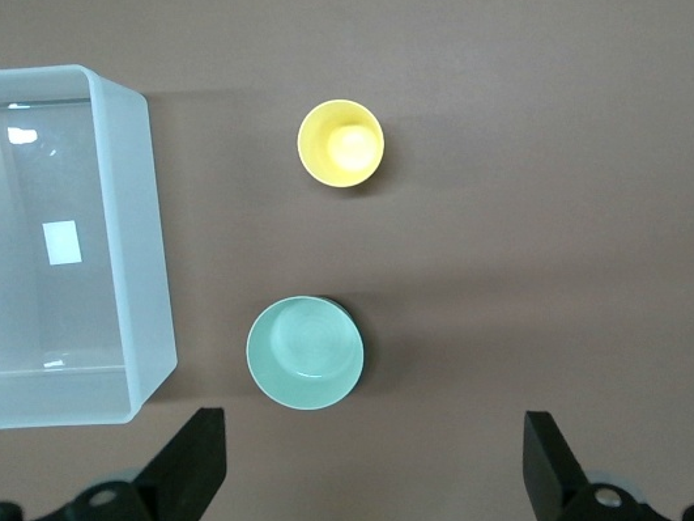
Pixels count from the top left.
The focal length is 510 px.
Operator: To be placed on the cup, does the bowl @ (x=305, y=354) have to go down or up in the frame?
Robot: up
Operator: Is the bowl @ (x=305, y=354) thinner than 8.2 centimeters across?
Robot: no
